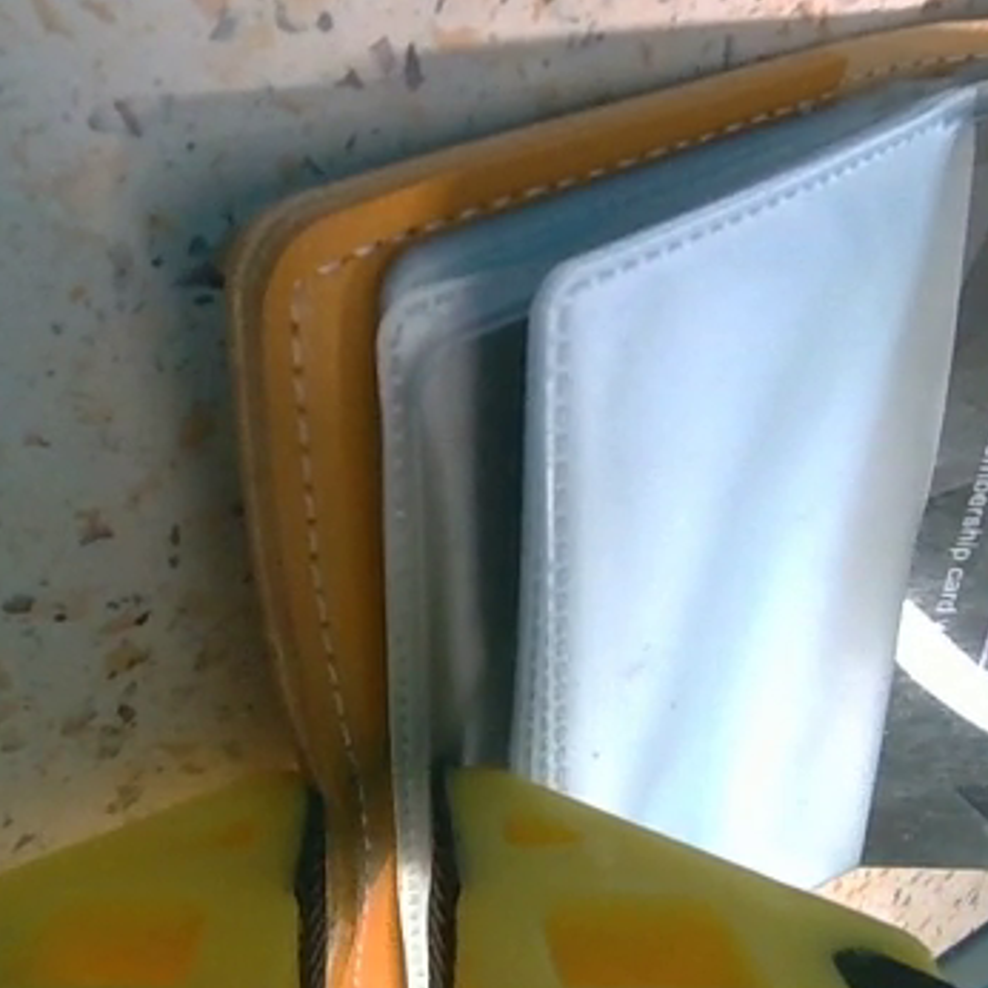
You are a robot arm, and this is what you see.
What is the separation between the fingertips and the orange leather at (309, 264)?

50 millimetres

